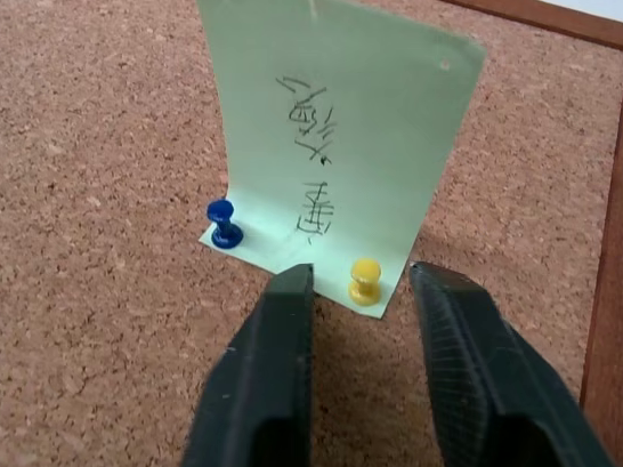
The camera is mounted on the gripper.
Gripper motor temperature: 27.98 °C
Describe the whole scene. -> A pale green paper note with dark handwriting is fixed to a brown corkboard by a blue pushpin and a yellow pushpin. Two dark gripper fingers reach in from the bottom of the view, near the yellow pin. Part of the board's brown frame shows along the right side and the top right corner.
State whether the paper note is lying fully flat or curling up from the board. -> Curling up from the board
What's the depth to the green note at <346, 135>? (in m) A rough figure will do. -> 0.09 meters
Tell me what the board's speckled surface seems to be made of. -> The speckled surface looks like cork.
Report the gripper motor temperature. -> The gripper motor temperature is 27.98 °C.
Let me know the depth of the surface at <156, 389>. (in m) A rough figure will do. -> 0.09 meters
